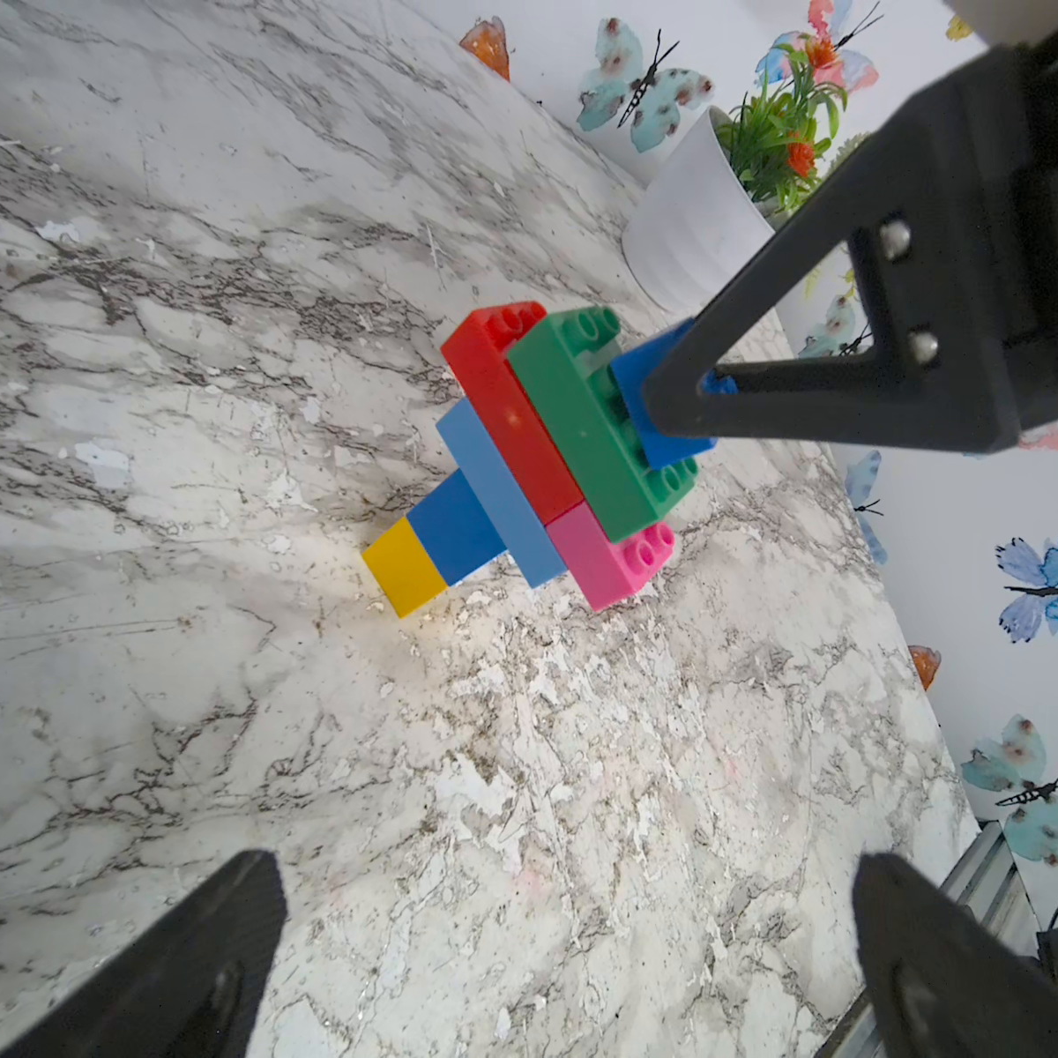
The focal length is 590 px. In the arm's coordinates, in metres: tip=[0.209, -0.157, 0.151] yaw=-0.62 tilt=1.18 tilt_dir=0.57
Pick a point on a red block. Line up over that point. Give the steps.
Red block: at (480, 343)
Where the gripper would land: (256, 911)
Offset right in the picture ≈ -0.014 m, ignoring height (the point only appears right of the landing spot because of the viewpoint)
Offset up in the picture ≈ 0.121 m
Picture right, in the arm's axes = (cos(yaw), sin(yaw)) = (cos(-0.62), sin(-0.62)) = (0.814, -0.581)
Picture up, in the arm's axes = (-sin(yaw), cos(yaw)) = (0.581, 0.814)
Move = offset right · picture right + offset up · picture up = -0.014 · (0.814, -0.581) + 0.121 · (0.581, 0.814) = (0.059, 0.107) m
New position = tip + move = (0.209, -0.157) + (0.059, 0.107) = (0.268, -0.050) m
Distance to move = √(0.059² + 0.107²) = 0.122 m
Lined up to begin with (within 0.02 m)? 0.122 ≥ 0.02, so no
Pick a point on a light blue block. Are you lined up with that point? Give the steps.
Light blue block: at (492, 479)
Where the gripper would land: (256, 911)
Offset right in the picture ≈ 0.008 m
Offset up in the picture ≈ 0.103 m
Picture right, in the arm's axes = (cos(yaw), sin(yaw)) = (cos(-0.62), sin(-0.62)) = (0.814, -0.581)
Picture up, in the arm's axes = (-sin(yaw), cos(yaw)) = (0.581, 0.814)
Move = offset right · picture right + offset up · picture up = 0.008 · (0.814, -0.581) + 0.103 · (0.581, 0.814) = (0.066, 0.079) m
New position = tip + move = (0.209, -0.157) + (0.066, 0.079) = (0.275, -0.078) m
Distance to move = √(0.066² + 0.079²) = 0.103 m
Lined up (within 0.02 m)? 0.103 ≥ 0.02, so no
